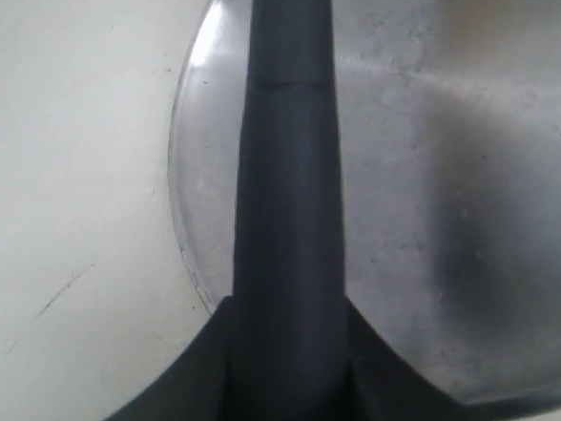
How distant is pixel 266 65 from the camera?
84 millimetres

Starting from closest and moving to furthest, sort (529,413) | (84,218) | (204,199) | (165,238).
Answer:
1. (529,413)
2. (204,199)
3. (165,238)
4. (84,218)

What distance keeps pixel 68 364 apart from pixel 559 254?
0.212m

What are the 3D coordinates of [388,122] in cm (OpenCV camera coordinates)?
(3.1, -2.5, 13.5)

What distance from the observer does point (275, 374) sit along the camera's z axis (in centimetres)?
7.6

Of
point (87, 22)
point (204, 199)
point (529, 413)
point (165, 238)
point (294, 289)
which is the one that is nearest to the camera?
point (294, 289)

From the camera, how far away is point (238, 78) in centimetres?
17.2

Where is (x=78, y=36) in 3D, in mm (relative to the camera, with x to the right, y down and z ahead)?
(-125, -108, 292)

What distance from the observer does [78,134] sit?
26.6 centimetres

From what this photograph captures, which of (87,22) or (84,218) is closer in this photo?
(84,218)

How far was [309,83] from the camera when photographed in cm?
8.3

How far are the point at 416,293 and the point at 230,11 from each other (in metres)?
0.126

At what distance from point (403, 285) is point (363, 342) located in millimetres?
36

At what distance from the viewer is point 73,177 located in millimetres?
259

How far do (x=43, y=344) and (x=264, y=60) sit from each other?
0.728 feet

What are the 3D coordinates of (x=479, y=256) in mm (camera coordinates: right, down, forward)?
(46, 11, 111)

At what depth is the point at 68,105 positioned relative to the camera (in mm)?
281

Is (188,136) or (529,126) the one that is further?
(188,136)

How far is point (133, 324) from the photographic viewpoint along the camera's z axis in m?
0.198

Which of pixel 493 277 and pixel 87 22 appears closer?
pixel 493 277

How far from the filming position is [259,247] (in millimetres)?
78

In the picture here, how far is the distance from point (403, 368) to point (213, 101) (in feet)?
0.415

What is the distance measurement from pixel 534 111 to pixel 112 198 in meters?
0.185
